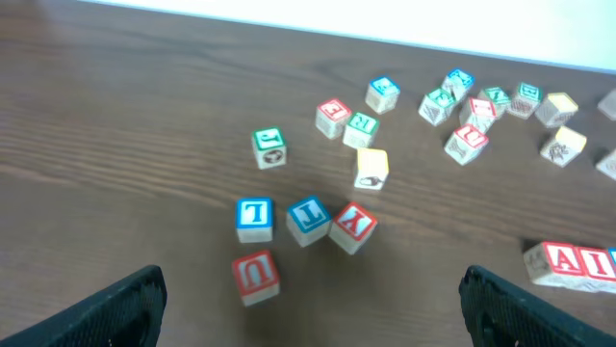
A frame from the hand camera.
- Pixel (522, 45): how much farther than pixel (99, 308)? Answer in mm.
= 435
- Pixel (433, 243): how much farther than pixel (492, 315)? Answer in mm.
= 227
- Pixel (355, 155): how much farther than pixel (419, 272)? Answer in mm.
= 77
- What's the range from the camera to pixel (550, 296)? Answer in mm.
= 285
- How far from pixel (492, 315) is pixel (433, 243)? Answer in mm.
= 241
